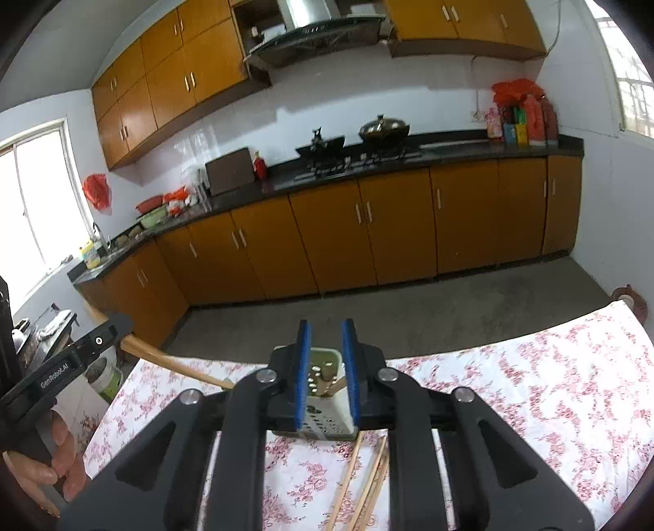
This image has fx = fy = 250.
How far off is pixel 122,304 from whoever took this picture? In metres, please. roughly 1.20 metres
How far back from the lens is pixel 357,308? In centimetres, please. roughly 148 centimetres
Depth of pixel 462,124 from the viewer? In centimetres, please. roughly 139 centimetres
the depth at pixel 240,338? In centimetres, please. roughly 148 centimetres
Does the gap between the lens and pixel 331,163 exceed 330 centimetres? no
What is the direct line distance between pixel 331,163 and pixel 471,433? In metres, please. roughly 1.49 metres
